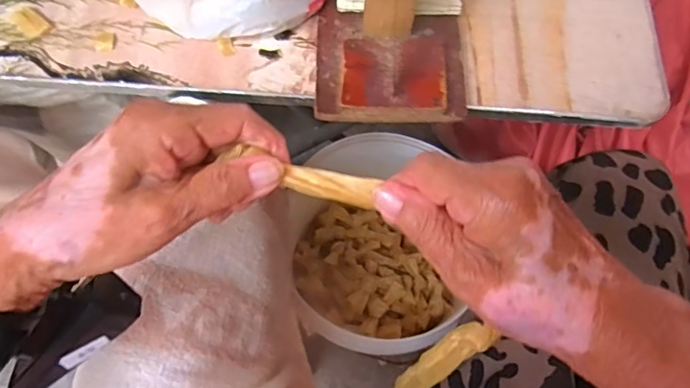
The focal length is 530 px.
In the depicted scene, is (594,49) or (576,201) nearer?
(576,201)

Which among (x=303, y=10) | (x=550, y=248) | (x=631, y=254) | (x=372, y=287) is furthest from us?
(x=372, y=287)

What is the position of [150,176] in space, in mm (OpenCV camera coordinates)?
(-82, -8, 225)

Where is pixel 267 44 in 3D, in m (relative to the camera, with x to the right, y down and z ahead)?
(-0.067, -0.128, 0.448)

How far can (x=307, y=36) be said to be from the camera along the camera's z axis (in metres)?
0.45

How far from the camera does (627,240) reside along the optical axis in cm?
37.5

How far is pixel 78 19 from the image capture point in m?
0.46

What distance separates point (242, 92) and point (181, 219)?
0.749ft

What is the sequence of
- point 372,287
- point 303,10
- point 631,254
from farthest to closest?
point 372,287
point 303,10
point 631,254

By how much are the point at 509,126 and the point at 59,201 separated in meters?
0.74

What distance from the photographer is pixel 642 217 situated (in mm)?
380

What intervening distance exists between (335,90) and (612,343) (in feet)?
0.90

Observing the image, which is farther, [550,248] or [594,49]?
[594,49]

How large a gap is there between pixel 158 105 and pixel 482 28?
12.82 inches

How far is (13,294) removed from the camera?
22.1 cm

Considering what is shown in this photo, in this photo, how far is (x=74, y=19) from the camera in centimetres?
45.8

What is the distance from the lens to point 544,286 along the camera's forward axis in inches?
8.04

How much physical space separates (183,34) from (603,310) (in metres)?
0.38

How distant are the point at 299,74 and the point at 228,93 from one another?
60mm

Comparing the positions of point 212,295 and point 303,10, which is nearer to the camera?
point 212,295

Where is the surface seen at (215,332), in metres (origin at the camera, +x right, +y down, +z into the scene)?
(-0.092, 0.098, 0.381)

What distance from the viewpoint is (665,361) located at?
20.1 cm

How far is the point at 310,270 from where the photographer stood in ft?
2.40
